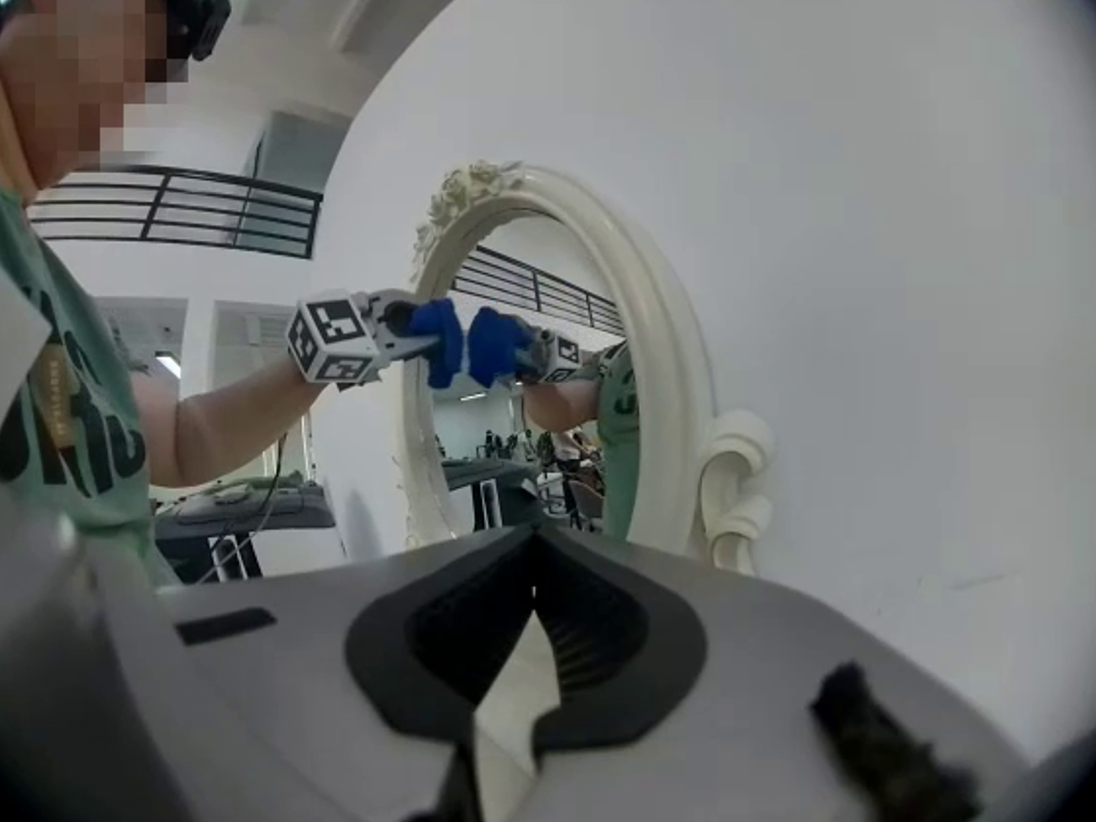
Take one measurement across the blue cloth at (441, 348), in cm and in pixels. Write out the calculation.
Physical size ≈ 10.7 cm
Opposite edges: (426, 305), (452, 379)
Size in the image = sqrt((452 - 426)^2 + (379 - 305)^2) = 78 px
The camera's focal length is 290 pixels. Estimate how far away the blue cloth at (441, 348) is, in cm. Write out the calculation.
Distance = focal length * physical size / size in the image = 290 * 10.7 / 78 = 39.8 cm
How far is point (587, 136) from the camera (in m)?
0.287
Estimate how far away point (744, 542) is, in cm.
17.6
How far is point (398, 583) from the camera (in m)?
0.063
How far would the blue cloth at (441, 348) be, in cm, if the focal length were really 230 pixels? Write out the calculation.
Distance = focal length * physical size / size in the image = 230 * 10.7 / 78 = 31.6 cm
